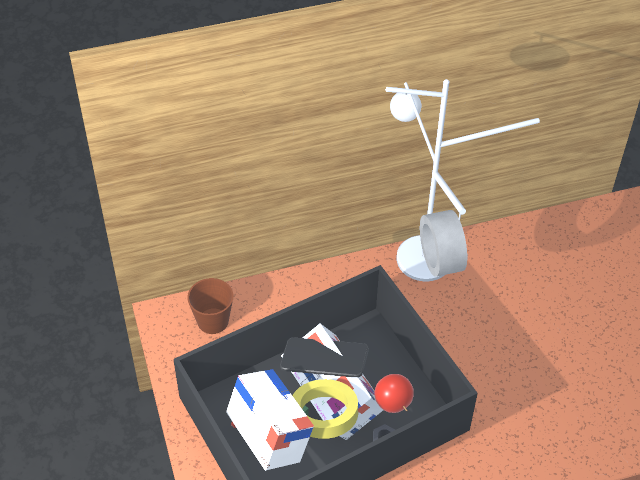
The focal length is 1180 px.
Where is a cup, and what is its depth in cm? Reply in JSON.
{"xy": [211, 304], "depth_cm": 214.7}
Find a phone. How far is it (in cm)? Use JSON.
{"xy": [324, 358], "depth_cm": 197.5}
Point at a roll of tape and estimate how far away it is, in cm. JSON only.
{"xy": [333, 392], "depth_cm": 193.1}
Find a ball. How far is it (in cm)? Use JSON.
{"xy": [404, 107], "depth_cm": 211.5}
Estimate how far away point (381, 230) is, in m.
2.806
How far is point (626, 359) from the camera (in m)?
2.097
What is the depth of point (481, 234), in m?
2.274
